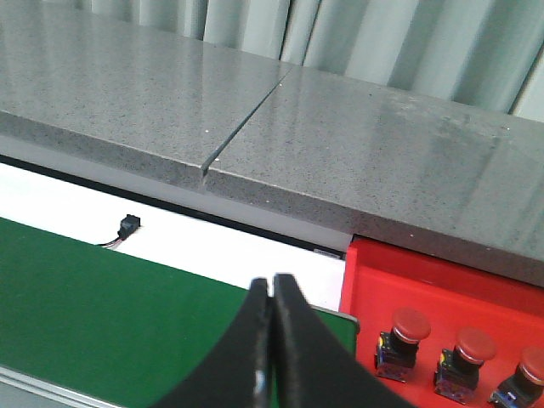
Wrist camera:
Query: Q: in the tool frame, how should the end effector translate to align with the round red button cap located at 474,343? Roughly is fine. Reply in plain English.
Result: Along its own axes, the gripper should go toward the round red button cap located at 474,343 by 19 centimeters to the right and 21 centimeters down.
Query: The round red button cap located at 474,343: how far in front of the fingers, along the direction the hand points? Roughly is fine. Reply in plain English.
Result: The approach depth from the fingertips to the round red button cap located at 474,343 is about 24 centimeters.
